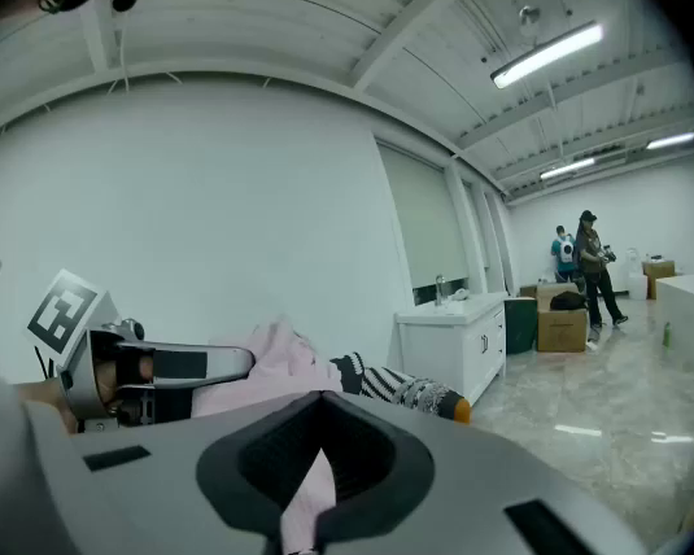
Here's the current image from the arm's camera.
Input: What depth does the camera see the spot at (449, 370) at? Reply in plain English.
Output: Approximately 104.9 cm.
Input: Which of the spot at (170, 336) or the spot at (505, 269) is the shorter distance from the camera? Reply in plain English.
Output: Pretty sure it's the spot at (170, 336).
Input: Please estimate how far the spot at (492, 161) lies from the spot at (241, 169). Reply in plain English.
Output: Approximately 382.0 cm.
Input: Range to the spot at (241, 169)? Reply in plain English.
Output: Depth: 98.7 cm.
Input: How far does the camera sit from the spot at (422, 274)? Reply in plain English.
Output: Around 186.6 cm.
Input: Does the camera see the spot at (492, 161) at a greater distance than the spot at (178, 247)? (Y/N)
Output: Y
Input: Please compute the straight-line distance between the spot at (505, 269) and the spot at (422, 274). Reply in plain English.
Output: ~244.9 cm
